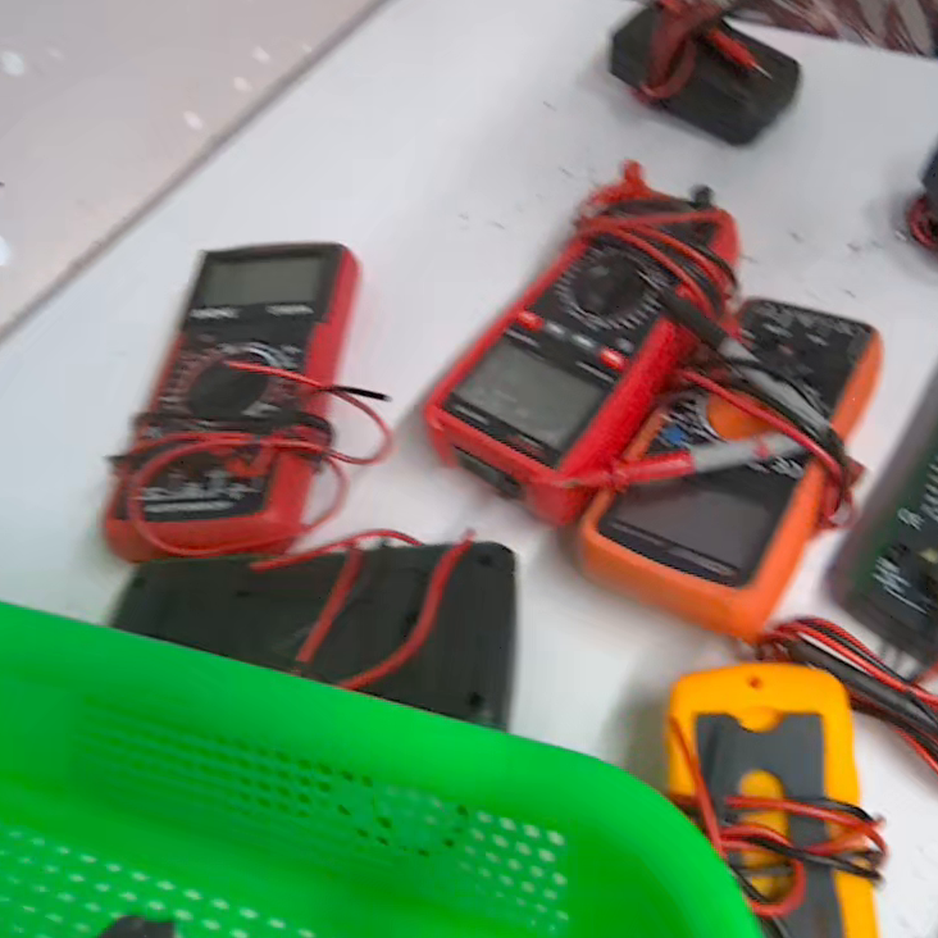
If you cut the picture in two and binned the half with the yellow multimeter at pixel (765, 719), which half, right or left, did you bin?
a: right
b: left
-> a
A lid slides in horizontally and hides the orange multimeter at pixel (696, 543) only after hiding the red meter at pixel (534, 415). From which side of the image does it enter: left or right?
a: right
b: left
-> b
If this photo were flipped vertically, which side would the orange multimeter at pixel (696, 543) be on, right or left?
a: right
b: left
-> a
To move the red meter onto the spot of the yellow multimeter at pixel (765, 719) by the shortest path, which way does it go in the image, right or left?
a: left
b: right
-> b
